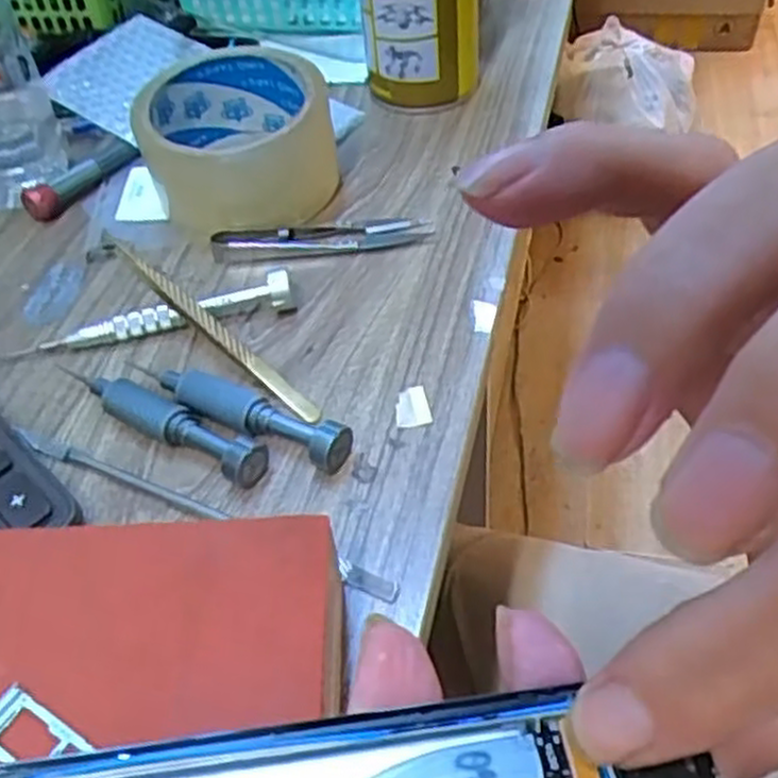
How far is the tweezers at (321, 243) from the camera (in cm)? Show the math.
Edge pixels: (211, 249), (434, 232)
True size across the line of sight: about 10.8 cm
Size in the image = sqrt((434 - 211)^2 + (249 - 232)^2) = 224 px
Focal length: about 830 px
Distance from the camera = focal length * true size / size in the image = 830 * 10.8 / 224 = 40.0 cm
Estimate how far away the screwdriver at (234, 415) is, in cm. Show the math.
Edge pixels: (132, 363), (344, 462)
True size across the line of sight: about 9.1 cm
Size in the image = sqrt((344 - 132)^2 + (462 - 363)^2) = 234 px
Distance from the camera = focal length * true size / size in the image = 830 * 9.1 / 234 = 32.3 cm
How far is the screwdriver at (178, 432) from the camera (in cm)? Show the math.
Edge pixels: (60, 368), (268, 469)
True size across the line of sight: about 9.0 cm
Size in the image = sqrt((268 - 60)^2 + (469 - 368)^2) = 231 px
Distance from the camera = focal length * true size / size in the image = 830 * 9.0 / 231 = 32.3 cm
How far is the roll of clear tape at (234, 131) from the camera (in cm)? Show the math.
Edge pixels: (135, 140), (335, 140)
True size across the line of sight: about 10.3 cm
Size in the image = 335 - 135 = 200 px
Distance from the camera = focal length * true size / size in the image = 830 * 10.3 / 200 = 42.7 cm
